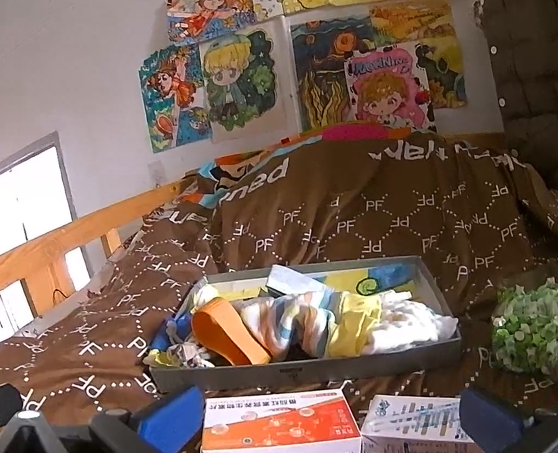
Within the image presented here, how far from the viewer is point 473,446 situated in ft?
0.808

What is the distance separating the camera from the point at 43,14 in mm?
1430

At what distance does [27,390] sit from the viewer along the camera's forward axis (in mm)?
338

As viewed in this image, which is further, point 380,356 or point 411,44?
point 411,44

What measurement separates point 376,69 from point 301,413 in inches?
43.86

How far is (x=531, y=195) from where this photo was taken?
66.3 centimetres

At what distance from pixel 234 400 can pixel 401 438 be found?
5.92 inches

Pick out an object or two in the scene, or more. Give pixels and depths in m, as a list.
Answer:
- brown jacket [549,39]: 0.663 m
- yellow cloth [354,325]: 0.400 m
- grey tray [304,372]: 0.399 m
- orange-and-white box [280,437]: 0.282 m
- striped cloth [293,321]: 0.432 m
- white cloth [408,321]: 0.379 m

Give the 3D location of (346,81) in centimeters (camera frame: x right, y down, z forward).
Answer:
(19.8, -46.4, 120.8)

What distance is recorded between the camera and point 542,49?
0.690 meters

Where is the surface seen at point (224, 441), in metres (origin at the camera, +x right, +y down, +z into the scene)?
(-0.046, 0.163, 0.277)

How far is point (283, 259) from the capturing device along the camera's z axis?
0.704 metres

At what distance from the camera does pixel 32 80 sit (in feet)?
4.978

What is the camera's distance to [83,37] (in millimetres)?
1406

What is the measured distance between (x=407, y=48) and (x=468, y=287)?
92.1 cm

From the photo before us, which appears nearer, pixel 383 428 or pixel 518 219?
pixel 383 428

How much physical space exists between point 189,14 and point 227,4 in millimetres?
141

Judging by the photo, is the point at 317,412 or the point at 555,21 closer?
the point at 317,412
